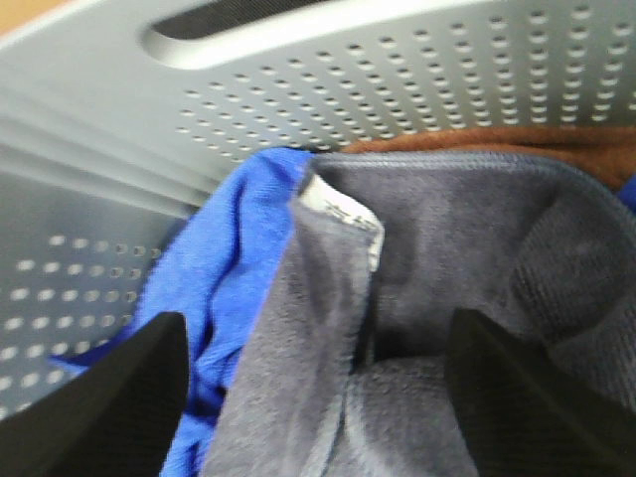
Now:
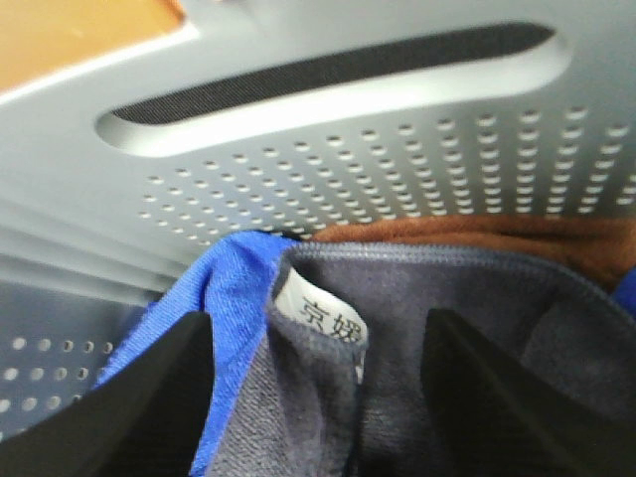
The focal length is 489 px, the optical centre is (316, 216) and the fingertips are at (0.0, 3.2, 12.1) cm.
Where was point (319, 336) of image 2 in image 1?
[338, 223]
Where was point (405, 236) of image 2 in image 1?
[425, 149]
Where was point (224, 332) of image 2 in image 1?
[256, 236]
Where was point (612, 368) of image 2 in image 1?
[598, 247]
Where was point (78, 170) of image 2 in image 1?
[123, 83]
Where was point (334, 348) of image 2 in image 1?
[351, 232]
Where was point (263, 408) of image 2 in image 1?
[292, 296]
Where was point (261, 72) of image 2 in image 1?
out of view
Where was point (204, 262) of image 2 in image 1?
[237, 175]
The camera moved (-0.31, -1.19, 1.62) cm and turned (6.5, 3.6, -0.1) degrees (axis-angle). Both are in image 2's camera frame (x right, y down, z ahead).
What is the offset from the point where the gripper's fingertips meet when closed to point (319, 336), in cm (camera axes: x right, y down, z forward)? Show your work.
In image 1: (338, 223)
Lens distortion: small
Without the rotation = (338, 223) rotated by (-6.5, -3.6, 0.1) degrees = (307, 279)
Parallax in y = 279 − 336 = -57 px
Pixels from centre = 279 − 216 = 63 px
Depth = (focal length × move down − pixels from centre × move ahead) / parallax = (489 × (-1.19) − 63 × 1.62) / (-57) = (-581.91 − 102.06) / (-57) = -683.97 / (-57) = 12.0 cm
Right of the camera = (x − centre x) × depth / focal length = (319 − 316) × 12.0 / 489 = 0.1 cm
Down from the camera = (y − centre y) × depth / focal length = (336 − 216) × 12.0 / 489 = 2.9 cm
From the fingertips = (right, down, depth) − fingertips = (0.1, 2.9, 12.0) − (0.0, 3.2, 12.1) = (0.1, -0.3, -0.1) cm
Would closing now pinch that exact spot? yes
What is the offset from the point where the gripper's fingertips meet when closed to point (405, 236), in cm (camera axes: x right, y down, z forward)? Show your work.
In image 1: (425, 149)
Lens distortion: small
Without the rotation = (425, 149) rotated by (-6.5, -3.6, 0.1) degrees = (392, 206)
Parallax in y = 206 − 236 = -30 px
Pixels from centre = 206 − 216 = -10 px
Depth = (focal length × move down − pixels from centre × move ahead) / parallax = (489 × (-1.19) − (-10) × 1.62) / (-30) = (-581.91 − (-16.2)) / (-30) = -565.71 / (-30) = 18.9 cm
Right of the camera = (x − centre x) × depth / focal length = (405 − 316) × 18.9 / 489 = 3.4 cm
Down from the camera = (y − centre y) × depth / focal length = (236 − 216) × 18.9 / 489 = 0.8 cm
From the fingertips = (right, down, depth) − fingertips = (3.4, 0.8, 18.9) − (0.0, 3.2, 12.1) = (3.4, -2.4, 6.8) cm
Would closing now pinch that exact spot? no
